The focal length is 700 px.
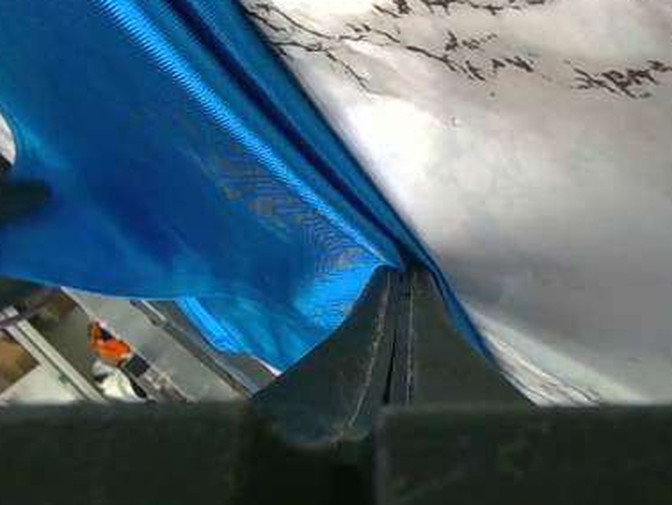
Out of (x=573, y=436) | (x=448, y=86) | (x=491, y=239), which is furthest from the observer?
(x=491, y=239)

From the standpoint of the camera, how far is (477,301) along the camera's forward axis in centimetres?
14.1

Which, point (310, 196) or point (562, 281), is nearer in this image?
point (562, 281)

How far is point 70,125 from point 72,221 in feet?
0.171

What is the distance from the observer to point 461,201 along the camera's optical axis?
0.384ft

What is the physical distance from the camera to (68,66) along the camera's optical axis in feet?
0.658

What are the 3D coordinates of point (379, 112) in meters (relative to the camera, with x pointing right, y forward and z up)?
(0.007, 0.114, 0.023)

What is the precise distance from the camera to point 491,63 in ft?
0.283

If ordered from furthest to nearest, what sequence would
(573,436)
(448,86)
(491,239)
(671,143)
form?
1. (491,239)
2. (448,86)
3. (671,143)
4. (573,436)

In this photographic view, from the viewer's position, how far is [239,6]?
121 millimetres

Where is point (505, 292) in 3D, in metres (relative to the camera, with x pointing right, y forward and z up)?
(0.032, 0.130, -0.008)

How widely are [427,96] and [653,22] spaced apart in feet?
0.135

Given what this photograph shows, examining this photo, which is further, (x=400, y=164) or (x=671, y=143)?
(x=400, y=164)

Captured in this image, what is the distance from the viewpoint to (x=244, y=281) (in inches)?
9.35

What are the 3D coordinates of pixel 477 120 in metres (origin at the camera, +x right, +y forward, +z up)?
(0.020, 0.097, 0.019)

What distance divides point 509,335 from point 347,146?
5.1cm

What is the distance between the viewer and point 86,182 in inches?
10.74

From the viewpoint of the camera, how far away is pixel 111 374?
2.392 meters

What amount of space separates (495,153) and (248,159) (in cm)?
7.5

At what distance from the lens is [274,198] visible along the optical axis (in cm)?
17.1

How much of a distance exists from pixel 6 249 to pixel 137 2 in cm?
18.3

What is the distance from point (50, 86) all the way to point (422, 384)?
18.6 centimetres

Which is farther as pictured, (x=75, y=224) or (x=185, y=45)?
(x=75, y=224)
